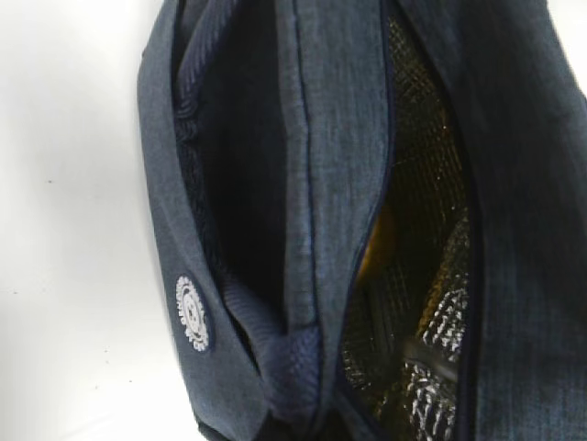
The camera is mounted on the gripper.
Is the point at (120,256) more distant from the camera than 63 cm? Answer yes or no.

No

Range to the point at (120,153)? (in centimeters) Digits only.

27.0

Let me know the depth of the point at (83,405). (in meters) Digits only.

0.242

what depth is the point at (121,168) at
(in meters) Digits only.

0.269

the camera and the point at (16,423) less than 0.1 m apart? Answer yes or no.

No

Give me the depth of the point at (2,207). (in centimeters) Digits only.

25.3

